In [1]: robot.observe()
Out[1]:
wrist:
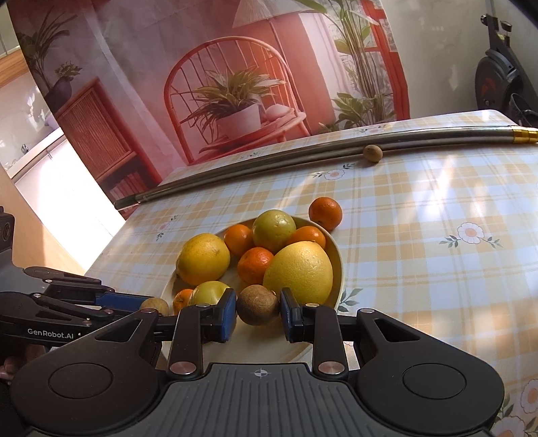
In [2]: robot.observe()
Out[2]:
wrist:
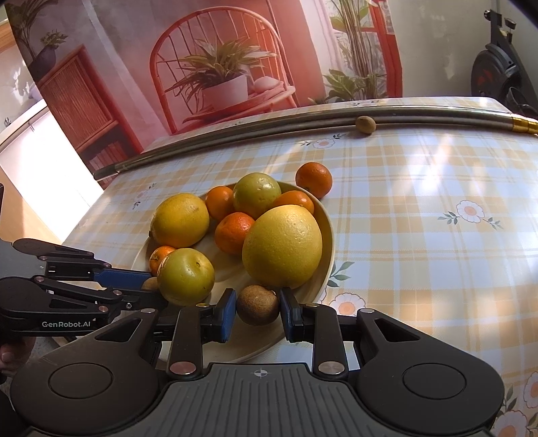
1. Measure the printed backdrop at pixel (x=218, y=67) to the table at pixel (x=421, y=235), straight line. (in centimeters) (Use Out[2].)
roughly 70.3 centimetres
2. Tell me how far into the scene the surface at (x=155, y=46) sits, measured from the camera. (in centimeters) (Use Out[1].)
55.5 centimetres or so.
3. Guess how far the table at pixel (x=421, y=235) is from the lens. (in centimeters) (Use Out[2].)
The depth is 18.6 centimetres.
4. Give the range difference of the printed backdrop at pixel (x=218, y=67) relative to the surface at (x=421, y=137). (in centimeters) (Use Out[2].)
My estimate is 35.3 centimetres.
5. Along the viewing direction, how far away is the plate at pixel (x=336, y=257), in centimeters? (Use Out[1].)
Around 21.2 centimetres.
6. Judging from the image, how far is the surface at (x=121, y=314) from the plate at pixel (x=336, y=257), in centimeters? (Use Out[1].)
Roughly 18.5 centimetres.
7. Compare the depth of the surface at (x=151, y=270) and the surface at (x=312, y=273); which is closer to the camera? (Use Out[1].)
The surface at (x=312, y=273) sits closer.
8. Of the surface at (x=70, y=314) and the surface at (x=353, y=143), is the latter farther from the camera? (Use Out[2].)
Yep
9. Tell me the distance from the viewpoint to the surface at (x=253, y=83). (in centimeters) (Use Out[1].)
Around 70.4 centimetres.
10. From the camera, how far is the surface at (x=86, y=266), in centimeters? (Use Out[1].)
I'd estimate 103.8 centimetres.
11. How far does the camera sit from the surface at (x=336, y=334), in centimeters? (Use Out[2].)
Roughly 7.2 centimetres.
